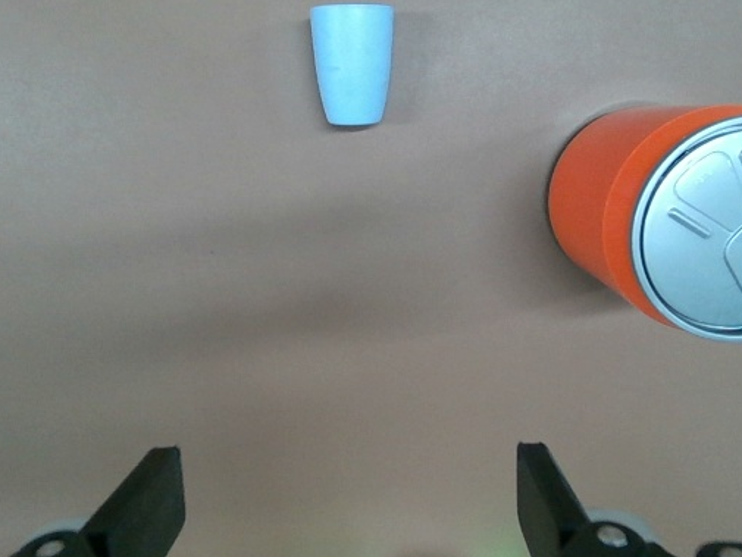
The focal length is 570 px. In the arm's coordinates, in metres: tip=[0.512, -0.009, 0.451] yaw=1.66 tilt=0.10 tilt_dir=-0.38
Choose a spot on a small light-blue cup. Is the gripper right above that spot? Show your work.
Small light-blue cup: at (350, 31)
Spot straight below the gripper: (393, 216)
Gap right in the picture ≈ -0.034 m
Gap up in the picture ≈ 0.175 m
Picture right, in the arm's axes = (cos(yaw), sin(yaw)) = (cos(1.66), sin(1.66)) = (-0.089, 0.996)
Picture up, in the arm's axes = (-sin(yaw), cos(yaw)) = (-0.996, -0.089)
Move = gap right × picture right + gap up × picture up = -0.034 × (-0.089, 0.996) + 0.175 × (-0.996, -0.089) = (-0.171, -0.049) m
Target = tip + move = (0.512, -0.009) + (-0.171, -0.049) = (0.341, -0.058) m
Distance to move = √((-0.171)² + (-0.049)²) = 0.178 m
Lined up (within 0.02 m)? 0.178 ≥ 0.02, so no
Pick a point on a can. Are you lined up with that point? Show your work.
Can: at (710, 213)
Spot straight below the gripper: (393, 216)
Gap right in the picture ≈ 0.226 m
Gap up in the picture ≈ 0.031 m
Picture right, in the arm's axes = (cos(yaw), sin(yaw)) = (cos(1.66), sin(1.66)) = (-0.089, 0.996)
Picture up, in the arm's axes = (-sin(yaw), cos(yaw)) = (-0.996, -0.089)
Move = gap right × picture right + gap up × picture up = 0.226 × (-0.089, 0.996) + 0.031 × (-0.996, -0.089) = (-0.051, 0.222) m
Target = tip + move = (0.512, -0.009) + (-0.051, 0.222) = (0.461, 0.213) m
Distance to move = √((-0.051)² + 0.222²) = 0.228 m
Lined up (within 0.02 m)? 0.228 ≥ 0.02, so no
